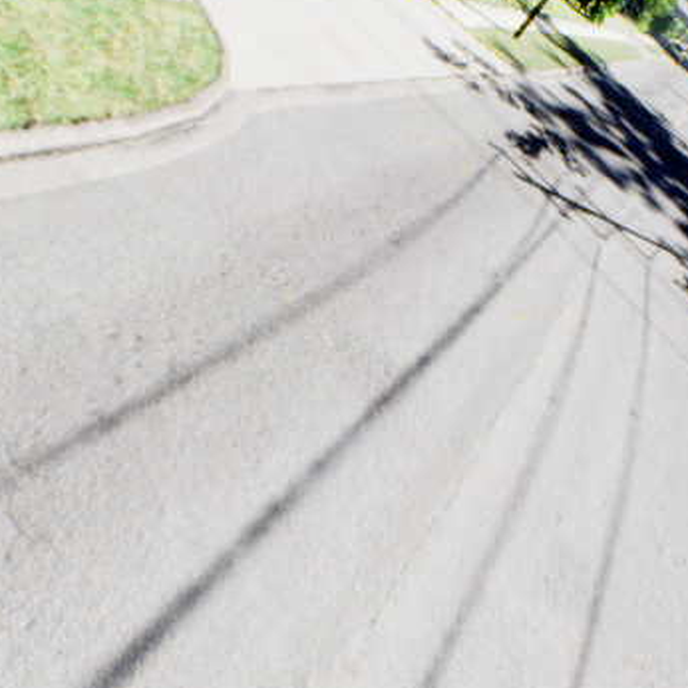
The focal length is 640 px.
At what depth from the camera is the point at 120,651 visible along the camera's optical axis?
140 inches

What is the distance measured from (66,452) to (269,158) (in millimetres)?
4275

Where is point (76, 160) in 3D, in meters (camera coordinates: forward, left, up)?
(5.66, 2.20, 1.56)

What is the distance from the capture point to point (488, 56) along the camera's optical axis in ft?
53.0

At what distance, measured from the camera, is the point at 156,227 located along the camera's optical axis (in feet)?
18.6

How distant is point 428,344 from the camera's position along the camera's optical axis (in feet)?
22.0

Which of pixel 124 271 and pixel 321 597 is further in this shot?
pixel 124 271

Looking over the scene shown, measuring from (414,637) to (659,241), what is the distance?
44.0ft

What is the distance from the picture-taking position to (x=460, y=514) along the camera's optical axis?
5.44 meters

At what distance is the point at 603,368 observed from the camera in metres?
8.69

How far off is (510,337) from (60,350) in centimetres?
511

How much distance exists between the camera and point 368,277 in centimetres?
690

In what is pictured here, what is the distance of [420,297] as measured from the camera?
23.7 ft

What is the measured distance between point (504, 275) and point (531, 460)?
3.17 meters

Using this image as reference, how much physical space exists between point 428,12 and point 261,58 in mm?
8651

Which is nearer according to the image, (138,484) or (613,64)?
(138,484)

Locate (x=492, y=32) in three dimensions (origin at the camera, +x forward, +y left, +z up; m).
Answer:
(18.08, -4.43, 9.25)

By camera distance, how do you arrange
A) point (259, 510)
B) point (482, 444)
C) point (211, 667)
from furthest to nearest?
point (482, 444) → point (259, 510) → point (211, 667)

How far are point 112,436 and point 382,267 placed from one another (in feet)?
12.3

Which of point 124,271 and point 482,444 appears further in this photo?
point 482,444

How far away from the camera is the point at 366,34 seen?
11584mm

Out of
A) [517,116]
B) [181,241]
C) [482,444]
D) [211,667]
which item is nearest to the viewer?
[211,667]

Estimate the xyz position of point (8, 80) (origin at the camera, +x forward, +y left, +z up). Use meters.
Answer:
(5.64, 2.73, 2.20)
